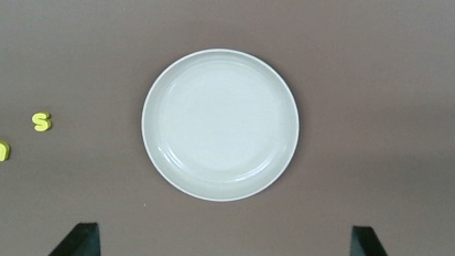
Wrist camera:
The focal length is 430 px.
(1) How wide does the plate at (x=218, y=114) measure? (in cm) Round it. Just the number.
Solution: 20
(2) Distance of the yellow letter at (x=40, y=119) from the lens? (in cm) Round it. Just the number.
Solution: 56
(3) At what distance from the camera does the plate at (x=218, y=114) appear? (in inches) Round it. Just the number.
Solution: 22
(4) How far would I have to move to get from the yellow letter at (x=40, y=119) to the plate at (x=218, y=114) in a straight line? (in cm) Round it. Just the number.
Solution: 24
